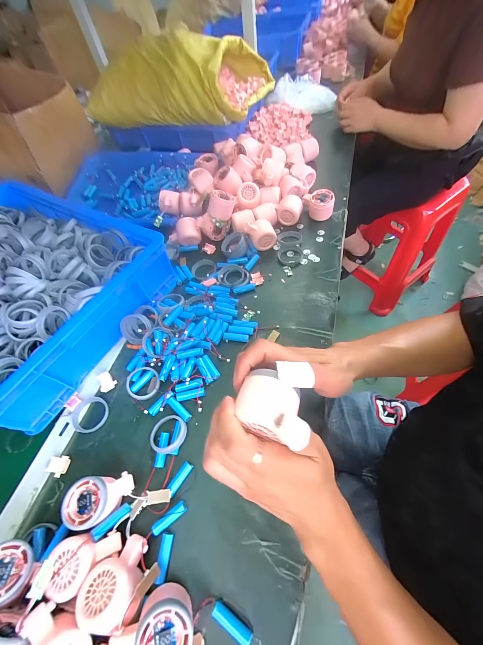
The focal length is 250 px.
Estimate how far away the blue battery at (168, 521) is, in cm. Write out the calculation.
Edges: (151, 534), (185, 504)
Actual span ≈ 6.4 cm
Span in the image = √((185 - 151)² + (534 - 504)²) = 45 px
Distance = focal length × actual span / span in the image = 250 × 6.4 / 45 = 35.6 cm
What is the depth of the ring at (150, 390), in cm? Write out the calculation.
Edges: (143, 366), (143, 401)
Actual span ≈ 6.3 cm
Span in the image = 401 - 366 = 35 px
Distance = focal length × actual span / span in the image = 250 × 6.3 / 35 = 45.0 cm
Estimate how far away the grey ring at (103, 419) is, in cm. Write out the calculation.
Edges: (71, 414), (108, 414)
Actual span ≈ 6.7 cm
Span in the image = 108 - 71 = 37 px
Distance = focal length × actual span / span in the image = 250 × 6.7 / 37 = 45.3 cm
